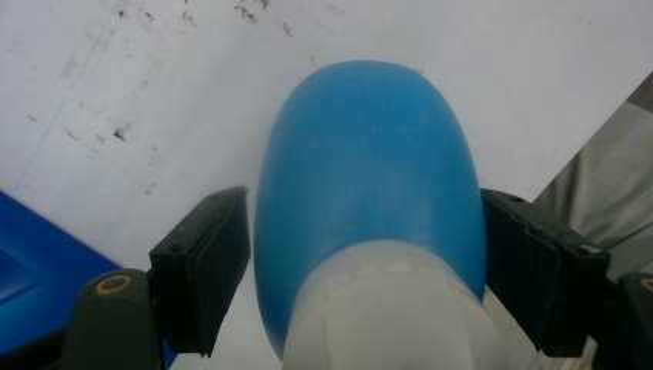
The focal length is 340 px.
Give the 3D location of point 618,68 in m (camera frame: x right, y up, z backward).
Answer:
(0.189, 0.076, -0.216)

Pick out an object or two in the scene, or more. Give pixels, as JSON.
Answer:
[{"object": "bottle", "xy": [370, 170]}]

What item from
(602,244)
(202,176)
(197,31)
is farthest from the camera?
(602,244)

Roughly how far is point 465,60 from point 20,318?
0.966 feet

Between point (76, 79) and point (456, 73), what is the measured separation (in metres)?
0.248

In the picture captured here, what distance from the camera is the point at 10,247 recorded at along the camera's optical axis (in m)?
0.202

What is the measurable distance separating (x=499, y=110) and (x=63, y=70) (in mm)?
287

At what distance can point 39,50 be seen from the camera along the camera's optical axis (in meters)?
0.212

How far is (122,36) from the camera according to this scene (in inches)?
8.28

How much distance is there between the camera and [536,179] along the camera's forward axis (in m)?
0.231

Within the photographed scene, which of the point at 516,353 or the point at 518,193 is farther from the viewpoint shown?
the point at 516,353

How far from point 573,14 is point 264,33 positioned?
19.5 centimetres

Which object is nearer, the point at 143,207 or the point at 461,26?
the point at 461,26

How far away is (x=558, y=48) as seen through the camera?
21.3cm

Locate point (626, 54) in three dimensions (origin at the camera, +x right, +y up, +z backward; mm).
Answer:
(192, 84, -214)

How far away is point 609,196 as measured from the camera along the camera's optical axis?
1.181ft

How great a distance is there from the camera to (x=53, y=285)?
0.199 meters

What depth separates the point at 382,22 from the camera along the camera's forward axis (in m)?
0.209
